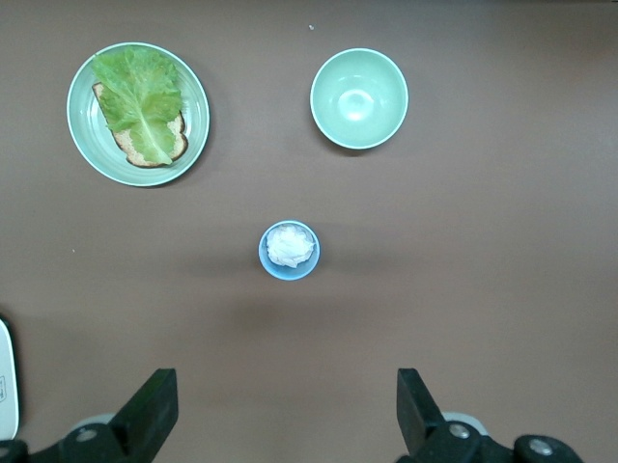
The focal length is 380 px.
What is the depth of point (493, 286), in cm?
61.3
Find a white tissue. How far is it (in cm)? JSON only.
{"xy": [291, 243], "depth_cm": 52.2}
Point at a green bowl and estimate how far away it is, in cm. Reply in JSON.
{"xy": [359, 89], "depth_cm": 55.0}
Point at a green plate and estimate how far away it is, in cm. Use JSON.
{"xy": [91, 134], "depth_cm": 54.2}
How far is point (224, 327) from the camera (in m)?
0.60
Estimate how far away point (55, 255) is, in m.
0.58
